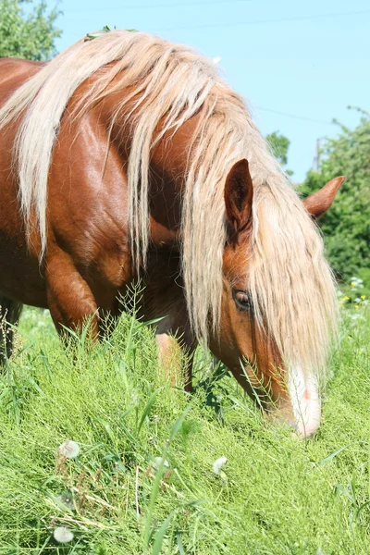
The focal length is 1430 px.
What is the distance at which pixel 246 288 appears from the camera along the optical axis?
576cm

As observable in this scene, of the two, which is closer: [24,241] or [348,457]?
[348,457]

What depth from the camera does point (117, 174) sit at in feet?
22.1

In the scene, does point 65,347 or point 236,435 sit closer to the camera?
point 236,435

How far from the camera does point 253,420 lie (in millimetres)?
5250

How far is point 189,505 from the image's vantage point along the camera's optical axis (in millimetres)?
4277

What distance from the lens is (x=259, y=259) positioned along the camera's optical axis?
5699mm

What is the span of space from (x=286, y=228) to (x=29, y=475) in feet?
5.09

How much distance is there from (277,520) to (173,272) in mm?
3130

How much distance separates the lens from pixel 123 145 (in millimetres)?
6770

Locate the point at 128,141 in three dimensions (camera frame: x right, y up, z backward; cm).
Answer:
(-27, 64, -674)

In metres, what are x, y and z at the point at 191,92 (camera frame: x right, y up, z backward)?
(0.03, 0.86, -6.67)

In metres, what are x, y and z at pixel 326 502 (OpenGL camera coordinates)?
(0.41, -0.65, -4.13)

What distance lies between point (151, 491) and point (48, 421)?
971 millimetres

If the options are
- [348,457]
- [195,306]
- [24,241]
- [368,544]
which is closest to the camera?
[368,544]

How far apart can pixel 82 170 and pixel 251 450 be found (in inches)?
92.0

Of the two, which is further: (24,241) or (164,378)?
(24,241)

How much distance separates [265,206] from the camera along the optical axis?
582cm

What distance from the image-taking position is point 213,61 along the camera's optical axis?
24.0 ft

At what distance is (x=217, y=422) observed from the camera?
567 cm

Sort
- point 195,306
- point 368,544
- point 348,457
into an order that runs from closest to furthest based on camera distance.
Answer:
point 368,544
point 348,457
point 195,306

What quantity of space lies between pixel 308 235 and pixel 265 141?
3.42ft

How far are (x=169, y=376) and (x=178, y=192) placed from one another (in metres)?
0.92
